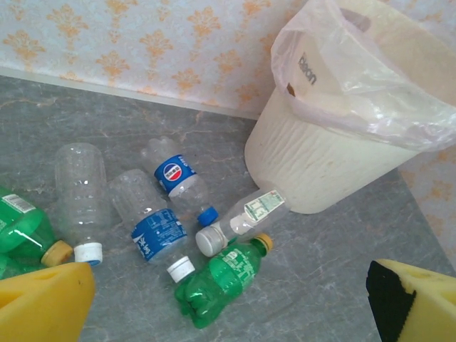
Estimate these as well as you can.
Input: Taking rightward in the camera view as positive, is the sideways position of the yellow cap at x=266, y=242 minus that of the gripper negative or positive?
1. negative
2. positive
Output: 2. positive
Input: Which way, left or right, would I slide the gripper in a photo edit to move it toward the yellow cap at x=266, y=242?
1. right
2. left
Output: 1. right
